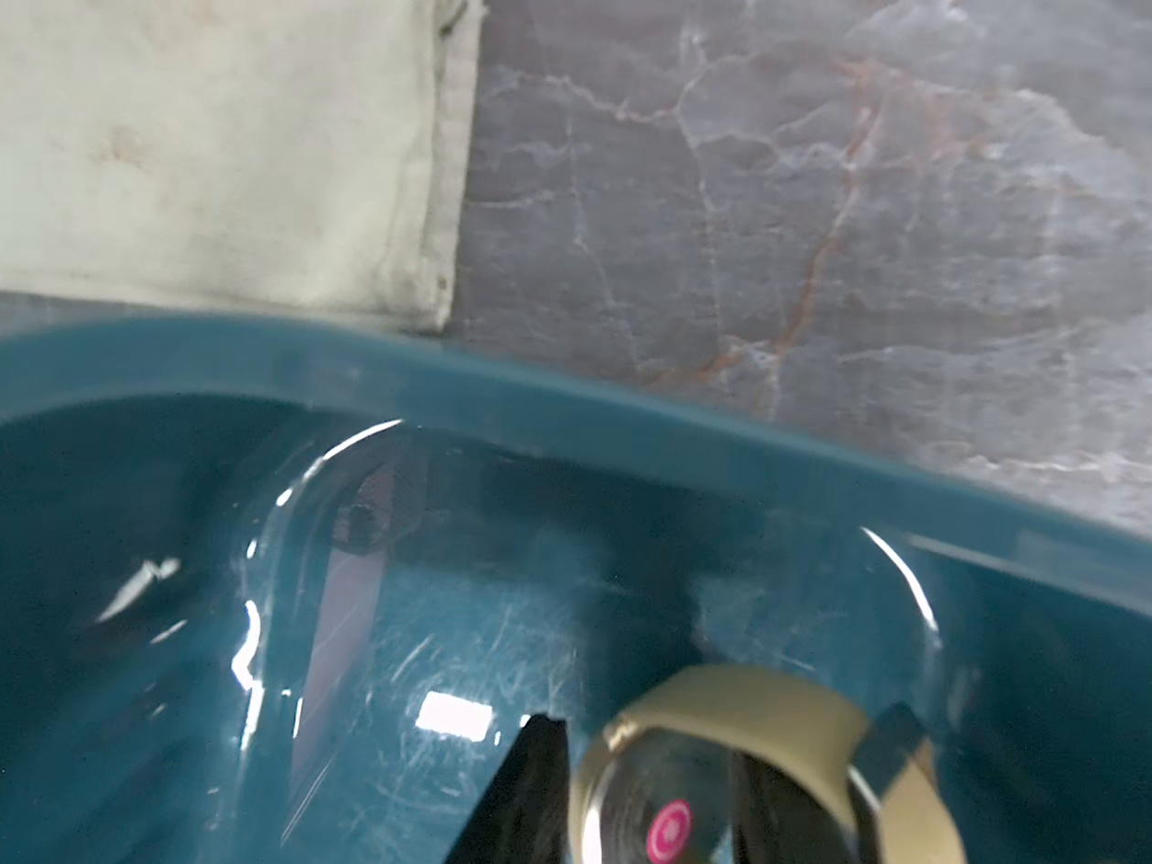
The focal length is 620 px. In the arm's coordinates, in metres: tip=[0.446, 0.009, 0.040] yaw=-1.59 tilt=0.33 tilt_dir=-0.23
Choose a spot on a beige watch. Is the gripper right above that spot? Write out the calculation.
Beige watch: pixel (751, 699)
Going straight down, the gripper lands at: (639, 739)
Error right in the picture: about 0.017 m
Error up in the picture: about 0.008 m
Picture right, in the arm's axes = (cos(yaw), sin(yaw)) = (cos(-1.59), sin(-1.59)) = (-0.019, -1.000)
Picture up, in the arm's axes = (-sin(yaw), cos(yaw)) = (1.000, -0.019)
Move = error right * picture right + error up * picture up = 0.017 * (-0.019, -1.000) + 0.008 * (1.000, -0.019) = (0.008, -0.017) m
New position = tip + move = (0.446, 0.009) + (0.008, -0.017) = (0.454, -0.008) m
Length of the move = sqrt(0.008^2 + (-0.017)^2) = 0.019 m
Lined up (within 0.02 m)? 0.019 < 0.02, so yes
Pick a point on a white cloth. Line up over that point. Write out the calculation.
White cloth: pixel (178, 88)
Going straight down, the gripper lands at: (639, 739)
Error right in the picture: about -0.072 m
Error up in the picture: about 0.096 m
Picture right, in the arm's axes = (cos(yaw), sin(yaw)) = (cos(-1.59), sin(-1.59)) = (-0.019, -1.000)
Picture up, in the arm's axes = (-sin(yaw), cos(yaw)) = (1.000, -0.019)
Move = error right * picture right + error up * picture up = -0.072 * (-0.019, -1.000) + 0.096 * (1.000, -0.019) = (0.097, 0.070) m
New position = tip + move = (0.446, 0.009) + (0.097, 0.070) = (0.543, 0.079) m
Length of the move = sqrt(0.097^2 + 0.070^2) = 0.120 m
Lined up before the move (within 0.02 m)? 0.120 >= 0.02, so no
